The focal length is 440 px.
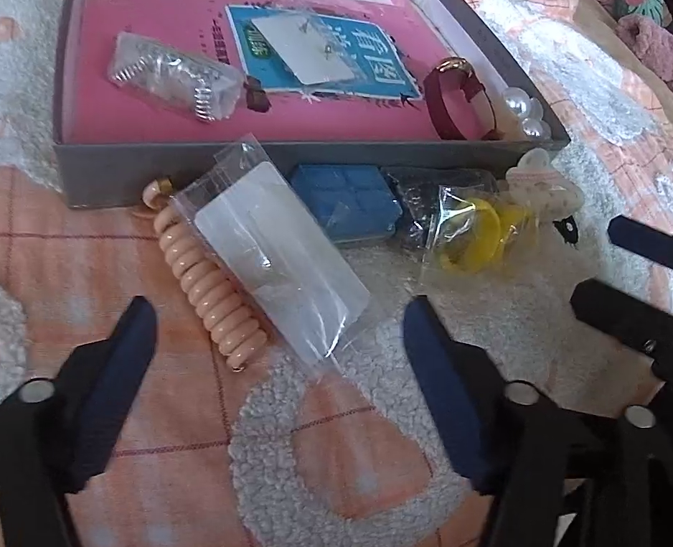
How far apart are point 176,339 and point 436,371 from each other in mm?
96

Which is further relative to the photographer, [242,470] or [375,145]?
[375,145]

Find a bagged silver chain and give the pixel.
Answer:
(171, 77)

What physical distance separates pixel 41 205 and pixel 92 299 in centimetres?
4.8

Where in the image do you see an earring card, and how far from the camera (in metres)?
(321,48), 0.242 metres

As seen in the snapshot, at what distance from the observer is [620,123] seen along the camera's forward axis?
416mm

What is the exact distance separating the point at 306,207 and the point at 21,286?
4.46 inches

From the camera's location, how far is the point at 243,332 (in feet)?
0.501

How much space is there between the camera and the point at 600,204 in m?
0.301

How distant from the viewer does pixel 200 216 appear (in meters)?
0.141

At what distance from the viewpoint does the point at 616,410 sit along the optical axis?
0.725ft

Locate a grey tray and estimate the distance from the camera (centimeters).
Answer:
(300, 157), 17.7 centimeters

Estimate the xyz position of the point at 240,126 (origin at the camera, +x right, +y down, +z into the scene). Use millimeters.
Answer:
(-47, -73, 208)

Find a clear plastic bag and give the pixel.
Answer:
[278,263]

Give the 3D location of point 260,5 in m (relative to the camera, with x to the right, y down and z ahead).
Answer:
(-0.049, -0.181, 0.258)

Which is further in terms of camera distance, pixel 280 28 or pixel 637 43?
pixel 637 43

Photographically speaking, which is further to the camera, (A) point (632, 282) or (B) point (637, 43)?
(B) point (637, 43)

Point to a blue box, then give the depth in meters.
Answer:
(346, 199), 0.179 meters

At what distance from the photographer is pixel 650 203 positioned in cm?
33.6

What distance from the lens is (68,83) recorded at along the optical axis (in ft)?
0.517

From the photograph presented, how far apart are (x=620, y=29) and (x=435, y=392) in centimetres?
98.1

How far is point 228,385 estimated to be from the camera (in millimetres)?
151

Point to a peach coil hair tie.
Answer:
(206, 292)
